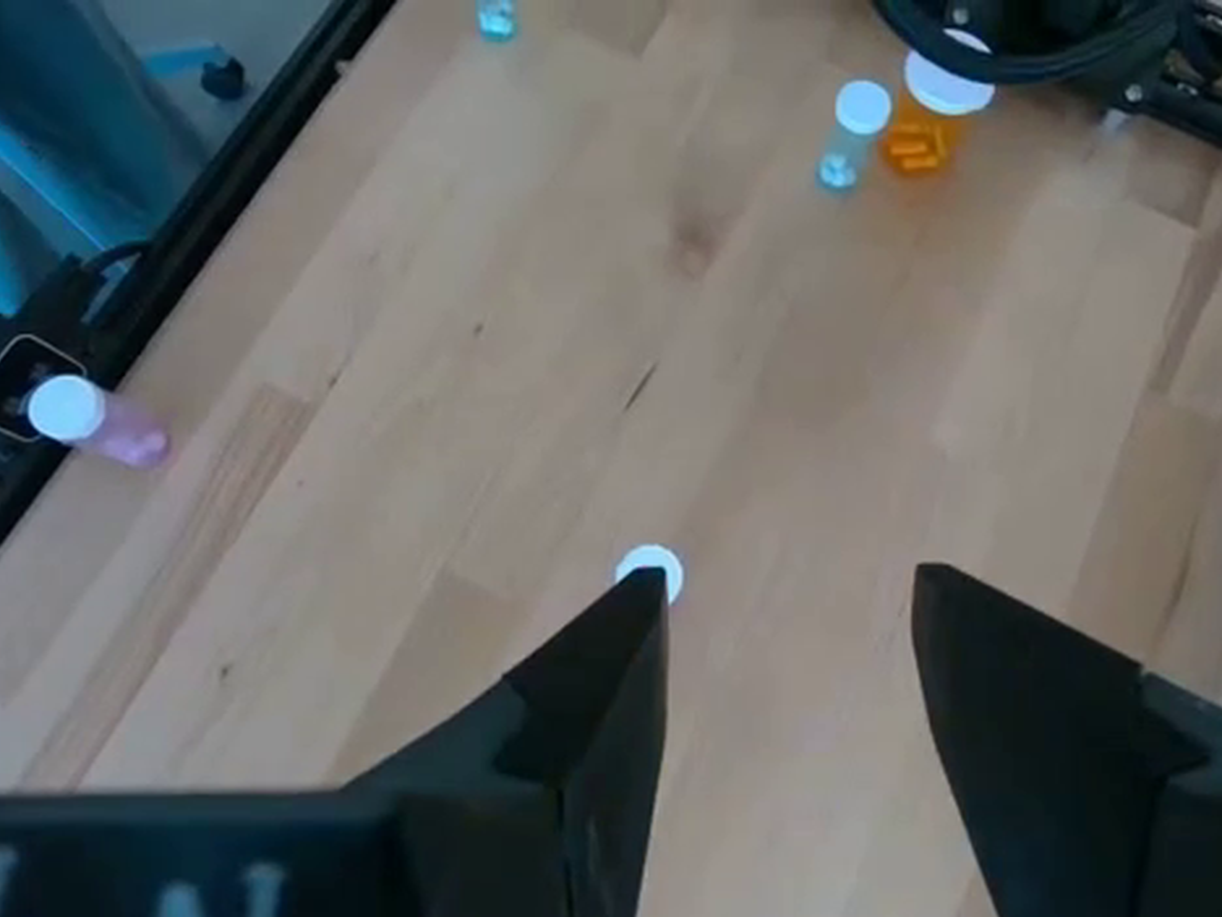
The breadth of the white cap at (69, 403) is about 3.0 cm.
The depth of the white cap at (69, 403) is 35.1 cm.
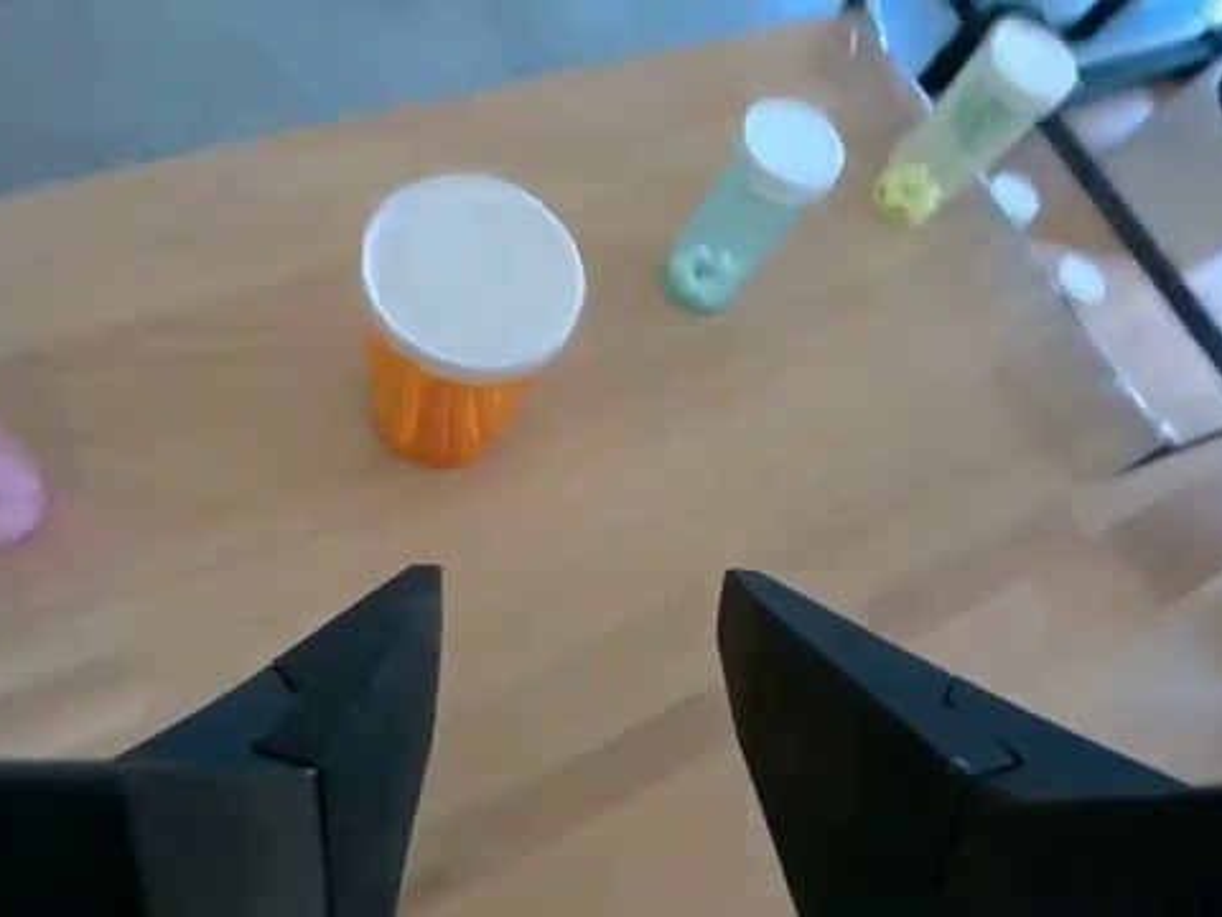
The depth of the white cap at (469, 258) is 16.8 cm.
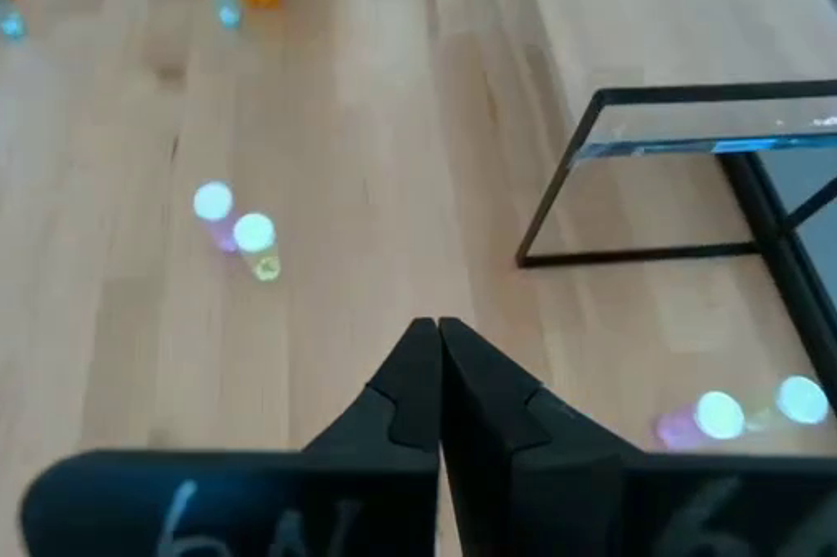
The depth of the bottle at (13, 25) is 51.5 cm.
